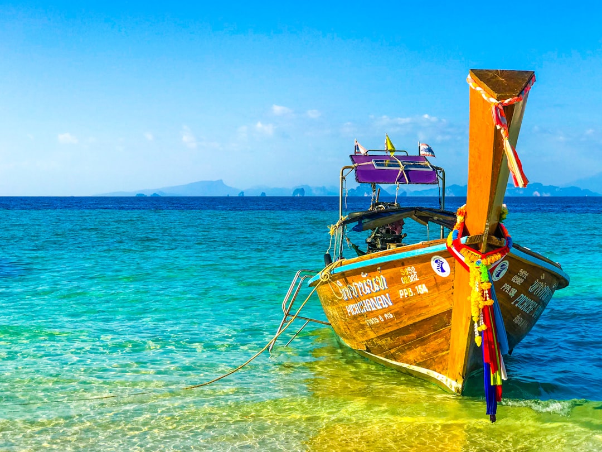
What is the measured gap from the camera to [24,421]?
668 centimetres

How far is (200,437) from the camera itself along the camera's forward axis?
6.32 m

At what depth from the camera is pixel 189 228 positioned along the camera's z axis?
141ft

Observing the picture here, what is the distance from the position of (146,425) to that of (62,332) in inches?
212

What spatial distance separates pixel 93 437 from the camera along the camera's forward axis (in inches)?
247

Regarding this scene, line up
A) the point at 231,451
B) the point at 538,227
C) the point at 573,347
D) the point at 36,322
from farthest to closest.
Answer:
the point at 538,227 > the point at 36,322 > the point at 573,347 > the point at 231,451

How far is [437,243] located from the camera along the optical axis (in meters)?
6.35

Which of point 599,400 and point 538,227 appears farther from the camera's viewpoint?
point 538,227

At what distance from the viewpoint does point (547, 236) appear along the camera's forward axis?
3519 cm

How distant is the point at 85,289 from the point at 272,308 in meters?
6.15

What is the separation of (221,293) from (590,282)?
11747 mm

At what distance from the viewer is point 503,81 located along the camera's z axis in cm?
500

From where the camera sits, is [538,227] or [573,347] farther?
[538,227]

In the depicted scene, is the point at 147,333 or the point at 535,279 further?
the point at 147,333

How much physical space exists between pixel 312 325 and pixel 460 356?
19.3ft

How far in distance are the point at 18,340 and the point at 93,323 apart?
1.70 m

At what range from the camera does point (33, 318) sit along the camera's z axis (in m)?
12.1

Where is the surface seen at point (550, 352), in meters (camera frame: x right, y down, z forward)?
(4.58, 2.33, 9.62)

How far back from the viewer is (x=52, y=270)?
761 inches

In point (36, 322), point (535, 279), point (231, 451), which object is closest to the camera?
point (231, 451)

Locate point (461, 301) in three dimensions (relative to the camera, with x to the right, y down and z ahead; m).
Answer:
(1.96, 0.92, 6.38)

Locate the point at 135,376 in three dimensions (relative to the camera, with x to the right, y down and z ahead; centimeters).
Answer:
(-267, 242, 844)

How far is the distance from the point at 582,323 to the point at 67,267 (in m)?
17.5
